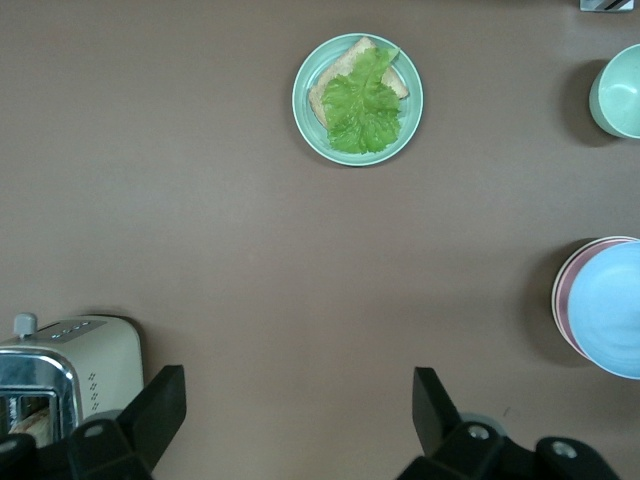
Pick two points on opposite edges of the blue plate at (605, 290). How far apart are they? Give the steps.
True span ~ 18.1 cm
Edges: (604, 250), (604, 369)
Span in pixels = 369 - 250 = 119 px
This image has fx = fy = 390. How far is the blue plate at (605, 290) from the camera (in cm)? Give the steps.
Depth = focal length * true span / span in pixels = 390 * 18.1 / 119 = 59.3 cm
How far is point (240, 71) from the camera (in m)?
0.61
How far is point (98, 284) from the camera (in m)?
0.63
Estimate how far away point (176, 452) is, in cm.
65.1
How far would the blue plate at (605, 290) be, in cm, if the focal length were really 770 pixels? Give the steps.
Depth = focal length * true span / span in pixels = 770 * 18.1 / 119 = 117.1 cm
